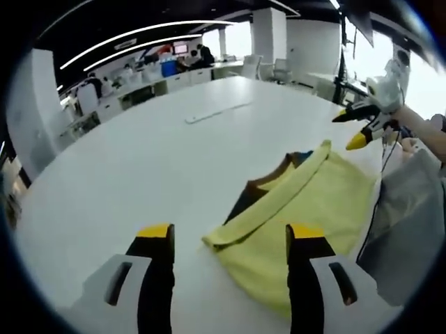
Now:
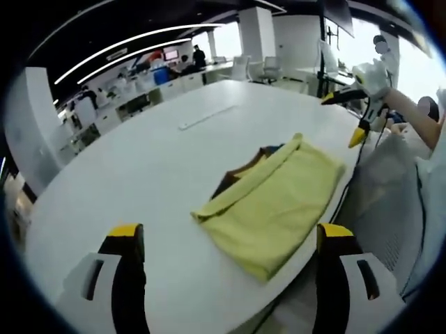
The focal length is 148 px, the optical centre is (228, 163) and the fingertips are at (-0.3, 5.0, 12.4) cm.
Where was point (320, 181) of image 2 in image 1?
[353, 200]
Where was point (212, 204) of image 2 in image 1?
[231, 228]
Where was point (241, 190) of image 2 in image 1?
[268, 209]
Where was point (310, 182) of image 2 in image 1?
[342, 200]
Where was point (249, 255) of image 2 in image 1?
[274, 294]
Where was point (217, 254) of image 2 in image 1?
[236, 293]
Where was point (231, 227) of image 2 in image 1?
[254, 259]
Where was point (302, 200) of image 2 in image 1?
[336, 223]
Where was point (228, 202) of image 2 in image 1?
[251, 227]
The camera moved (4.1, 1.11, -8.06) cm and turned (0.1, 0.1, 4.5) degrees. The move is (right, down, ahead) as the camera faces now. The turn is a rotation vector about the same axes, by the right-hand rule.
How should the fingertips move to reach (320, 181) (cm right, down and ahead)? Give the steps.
In image 1: (353, 200)
Lens distortion: too large to triangulate
Depth ≈ 28.6 cm
Right of the camera ≈ 20.6 cm
Down from the camera ≈ 4.3 cm
From the fingertips = (right, down, depth) - fingertips = (20.6, 4.3, 28.6) - (-0.3, 5.0, 12.4) = (20.9, -0.7, 16.2) cm
Would the fingertips close on that exact spot? no
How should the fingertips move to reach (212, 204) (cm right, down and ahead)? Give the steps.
In image 1: (231, 228)
Lens distortion: small
With the camera's turn undone = (231, 228) rotated by (-0.1, -0.1, -4.5) degrees = (236, 228)
Parallax in x = 236 - 212 = 24 px
Pixels from centre = 236 - 228 = 8 px
Depth = (focal length · move right - pixels from centre · move ahead) / parallax = (148 · 4.1 - 8 · (-8.06)) / 24 = (606.8 - (-64.48)) / 24 = 671.28 / 24 = 28.0 cm
Right of the camera ≈ -3.1 cm
Down from the camera ≈ 8.0 cm
From the fingertips = (right, down, depth) - fingertips = (-3.1, 8.0, 28.0) - (-0.3, 5.0, 12.4) = (-2.8, 3.0, 15.6) cm
Would the fingertips close on that exact spot? no
